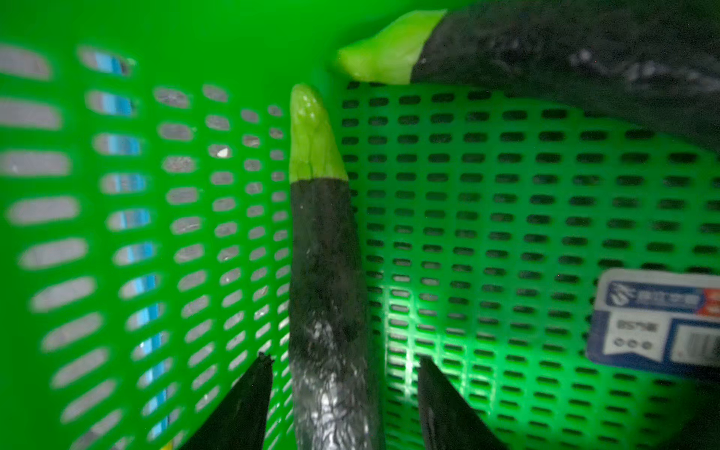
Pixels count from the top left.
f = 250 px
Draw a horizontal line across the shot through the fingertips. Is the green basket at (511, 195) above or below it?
Above
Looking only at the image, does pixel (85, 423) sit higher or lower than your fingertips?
Lower
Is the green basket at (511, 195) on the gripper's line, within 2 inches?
No
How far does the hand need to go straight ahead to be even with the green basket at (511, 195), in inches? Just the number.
1.0
